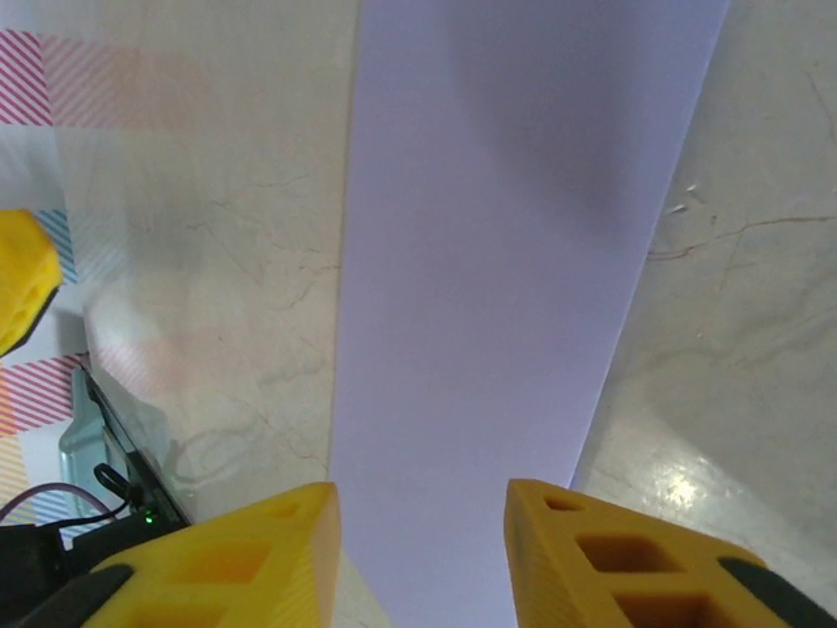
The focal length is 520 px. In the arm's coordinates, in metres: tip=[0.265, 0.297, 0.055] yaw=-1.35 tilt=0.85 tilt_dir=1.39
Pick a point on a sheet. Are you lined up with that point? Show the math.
Sheet: at (523, 236)
Going straight down, the gripper lands at: (552, 441)
Error right in the picture ≈ -0.008 m
Error up in the picture ≈ 0.048 m
Picture right, in the arm's axes = (cos(yaw), sin(yaw)) = (cos(-1.35), sin(-1.35)) = (0.219, -0.976)
Picture up, in the arm's axes = (-sin(yaw), cos(yaw)) = (0.976, 0.219)
Move = error right × picture right + error up × picture up = -0.008 × (0.219, -0.976) + 0.048 × (0.976, 0.219) = (0.045, 0.018) m
New position = tip + move = (0.265, 0.297) + (0.045, 0.018) = (0.310, 0.315) m
Length of the move = √(0.045² + 0.018²) = 0.048 m
Lined up (within 0.02 m)? 0.048 ≥ 0.02, so no
